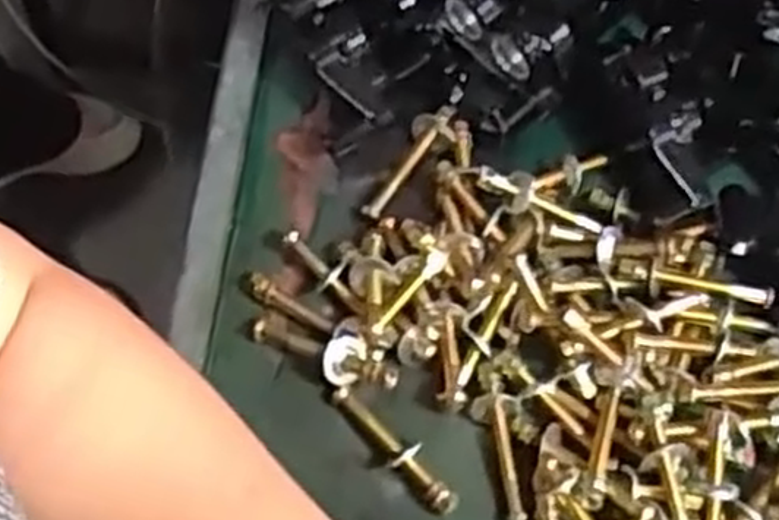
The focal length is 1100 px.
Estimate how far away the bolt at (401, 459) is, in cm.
47.1
